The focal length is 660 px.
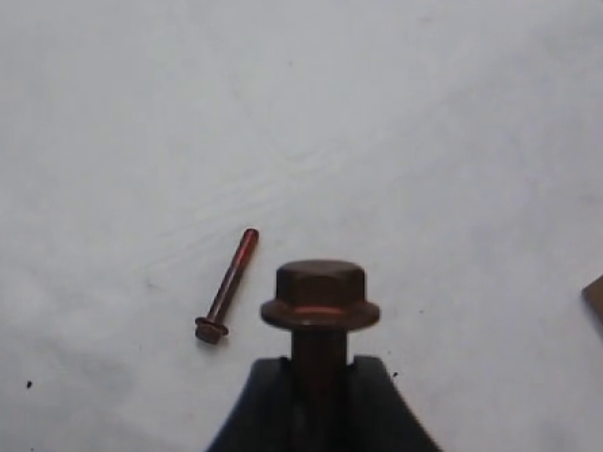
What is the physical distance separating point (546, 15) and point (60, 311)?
0.400 m

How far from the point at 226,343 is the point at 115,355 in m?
0.063

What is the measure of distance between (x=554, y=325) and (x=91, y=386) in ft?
0.905

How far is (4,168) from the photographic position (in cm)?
42.2

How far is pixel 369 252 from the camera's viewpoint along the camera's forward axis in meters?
0.417

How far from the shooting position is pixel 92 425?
1.218ft

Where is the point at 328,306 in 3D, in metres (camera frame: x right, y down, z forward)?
(0.004, 0.012, 0.100)

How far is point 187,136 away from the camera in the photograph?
43.9 cm

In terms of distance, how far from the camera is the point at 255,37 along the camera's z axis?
0.470 m

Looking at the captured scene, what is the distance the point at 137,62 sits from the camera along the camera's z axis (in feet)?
1.496

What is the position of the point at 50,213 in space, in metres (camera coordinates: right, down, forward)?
(-0.154, -0.008, 0.413)

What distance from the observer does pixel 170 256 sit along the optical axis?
40.8cm

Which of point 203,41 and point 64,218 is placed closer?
point 64,218

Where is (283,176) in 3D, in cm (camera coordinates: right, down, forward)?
(-1.1, -3.2, 43.2)

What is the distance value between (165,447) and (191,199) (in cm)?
14.7

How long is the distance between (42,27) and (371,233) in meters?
0.268

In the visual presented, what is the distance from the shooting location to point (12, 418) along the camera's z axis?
37.0 cm

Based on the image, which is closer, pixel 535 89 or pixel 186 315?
pixel 186 315

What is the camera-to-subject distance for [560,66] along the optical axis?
47.8 cm
